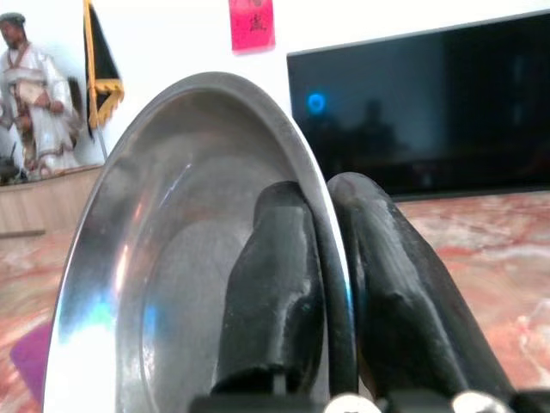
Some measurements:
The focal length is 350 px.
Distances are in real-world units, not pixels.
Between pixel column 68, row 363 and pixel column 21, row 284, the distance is 60 centimetres.
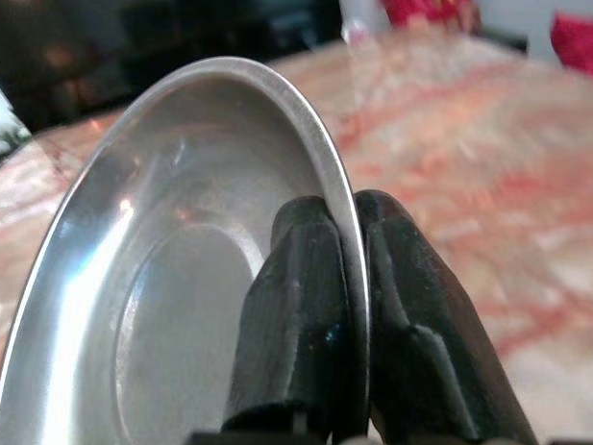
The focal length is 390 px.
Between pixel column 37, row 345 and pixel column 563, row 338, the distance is 25 centimetres.
